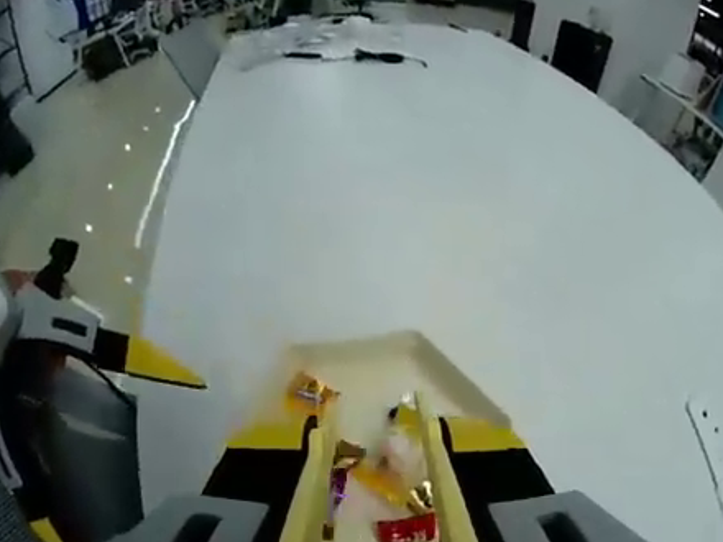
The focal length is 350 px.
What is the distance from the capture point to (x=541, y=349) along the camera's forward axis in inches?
12.36

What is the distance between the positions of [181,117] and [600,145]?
3.241 m

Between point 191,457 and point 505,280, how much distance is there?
37.0 cm

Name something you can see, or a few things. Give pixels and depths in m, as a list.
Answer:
- white table [485, 192]: 0.468 m
- tray [354, 344]: 0.288 m

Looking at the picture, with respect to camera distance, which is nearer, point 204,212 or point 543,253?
point 543,253

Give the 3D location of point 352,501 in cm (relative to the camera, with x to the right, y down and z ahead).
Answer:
(-0.9, 17.9, 22.7)

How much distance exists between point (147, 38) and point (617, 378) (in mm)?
6270

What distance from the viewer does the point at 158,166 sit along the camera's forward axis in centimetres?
220.6

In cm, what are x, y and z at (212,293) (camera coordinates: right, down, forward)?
(-16.3, 2.5, 35.5)

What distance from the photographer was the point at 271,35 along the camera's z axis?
1026mm

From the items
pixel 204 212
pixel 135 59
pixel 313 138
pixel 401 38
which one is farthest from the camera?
pixel 135 59

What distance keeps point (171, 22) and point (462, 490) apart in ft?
21.959

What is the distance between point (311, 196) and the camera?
1.496 ft

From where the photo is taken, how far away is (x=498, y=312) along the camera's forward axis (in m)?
0.343

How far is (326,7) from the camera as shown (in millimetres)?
3943

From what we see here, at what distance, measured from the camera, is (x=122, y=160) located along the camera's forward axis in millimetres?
2291

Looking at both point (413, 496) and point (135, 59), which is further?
point (135, 59)

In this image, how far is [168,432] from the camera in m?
0.258
